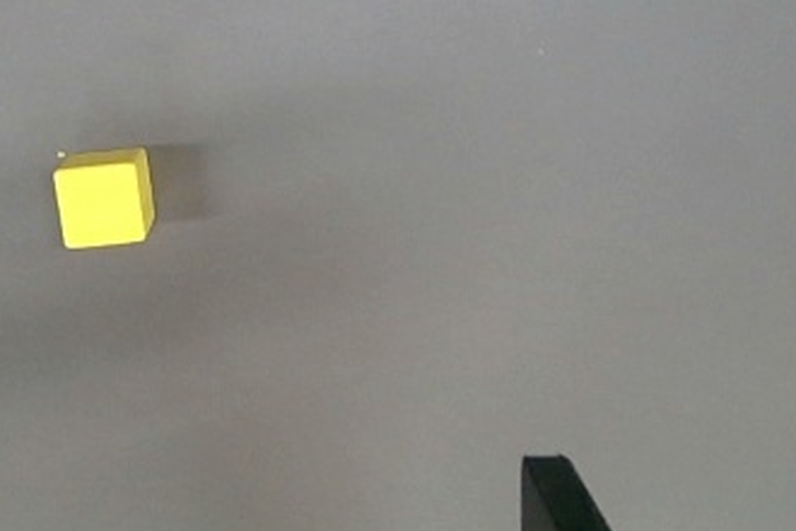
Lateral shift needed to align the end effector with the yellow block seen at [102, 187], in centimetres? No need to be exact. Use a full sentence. For the fingers to line up with the yellow block seen at [102, 187], the hand should shift 11 cm to the left.
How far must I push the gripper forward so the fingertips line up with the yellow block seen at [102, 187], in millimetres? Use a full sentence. Measured along the approach axis, the fingertips are short of the yellow block seen at [102, 187] by 389 mm.
